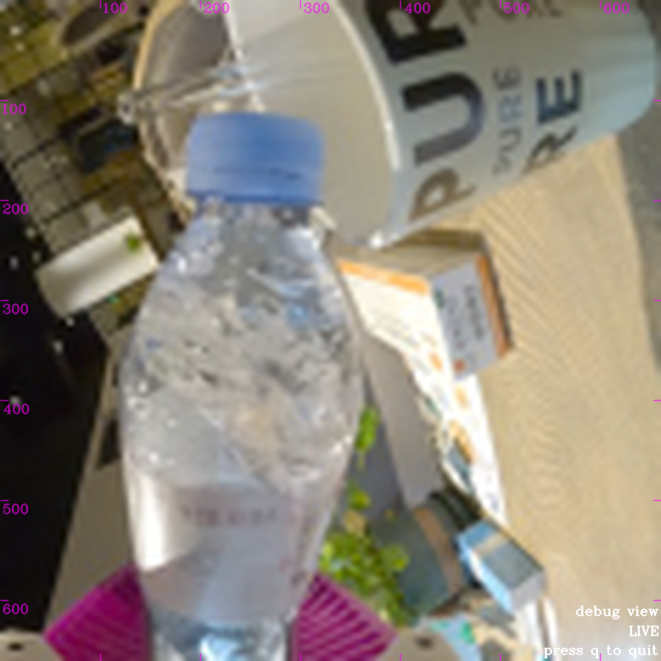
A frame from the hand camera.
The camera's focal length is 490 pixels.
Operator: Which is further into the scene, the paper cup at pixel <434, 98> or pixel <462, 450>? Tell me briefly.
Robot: Pixel <462, 450>, by depth.
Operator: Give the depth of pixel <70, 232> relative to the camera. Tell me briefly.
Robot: About 542 cm from the camera.
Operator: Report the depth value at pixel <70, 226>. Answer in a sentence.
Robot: Its depth is about 540 cm.
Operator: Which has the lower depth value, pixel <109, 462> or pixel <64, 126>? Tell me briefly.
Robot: Pixel <109, 462>, I think.
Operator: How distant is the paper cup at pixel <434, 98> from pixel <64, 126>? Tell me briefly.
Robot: Estimated: 643 cm.
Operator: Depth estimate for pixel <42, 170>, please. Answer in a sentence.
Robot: Its depth is about 512 cm.
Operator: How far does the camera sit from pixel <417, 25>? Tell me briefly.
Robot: Estimated at 8 cm.
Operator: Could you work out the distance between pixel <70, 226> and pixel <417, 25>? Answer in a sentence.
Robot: They're about 634 cm apart.
